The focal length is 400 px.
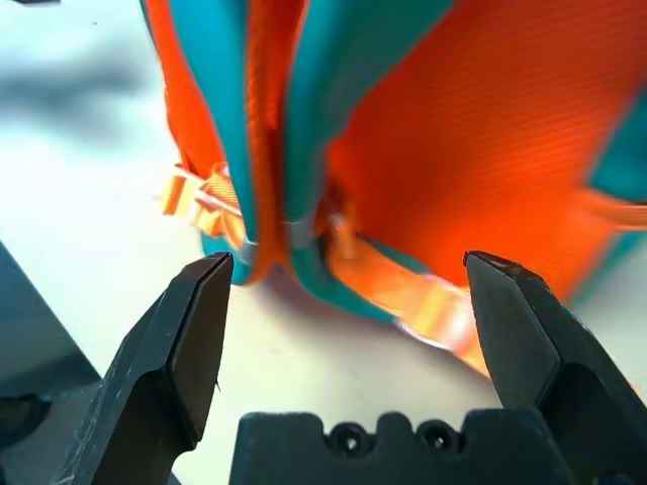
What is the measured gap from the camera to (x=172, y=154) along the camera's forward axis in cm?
34.7

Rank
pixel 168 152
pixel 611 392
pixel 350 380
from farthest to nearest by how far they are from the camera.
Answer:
1. pixel 168 152
2. pixel 350 380
3. pixel 611 392

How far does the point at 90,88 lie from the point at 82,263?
21.4cm

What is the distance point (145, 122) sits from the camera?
37.2 centimetres

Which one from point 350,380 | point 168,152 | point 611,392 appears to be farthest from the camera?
point 168,152

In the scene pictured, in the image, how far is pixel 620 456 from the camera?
6.7 centimetres

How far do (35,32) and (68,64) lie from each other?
0.09 m

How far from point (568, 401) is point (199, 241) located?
24.9 centimetres

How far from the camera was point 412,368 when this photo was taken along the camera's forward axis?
0.24 meters

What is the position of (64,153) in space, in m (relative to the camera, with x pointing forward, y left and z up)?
(0.358, 0.229, 0.080)

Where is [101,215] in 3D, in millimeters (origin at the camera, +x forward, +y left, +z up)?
(318, 173, 21)

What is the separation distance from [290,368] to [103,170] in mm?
240

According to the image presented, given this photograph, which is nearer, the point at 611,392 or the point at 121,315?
the point at 611,392

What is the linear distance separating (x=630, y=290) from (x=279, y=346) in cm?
23.8

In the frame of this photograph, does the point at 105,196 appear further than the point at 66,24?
No

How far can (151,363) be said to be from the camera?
77mm

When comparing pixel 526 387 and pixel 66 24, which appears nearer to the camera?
pixel 526 387

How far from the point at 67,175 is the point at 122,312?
153mm

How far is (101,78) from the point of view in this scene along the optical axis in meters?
0.41

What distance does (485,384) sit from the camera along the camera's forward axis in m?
0.24

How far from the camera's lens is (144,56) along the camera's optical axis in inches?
16.91

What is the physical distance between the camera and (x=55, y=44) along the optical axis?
1.479 ft

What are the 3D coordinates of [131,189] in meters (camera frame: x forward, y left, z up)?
(0.330, 0.154, 0.043)
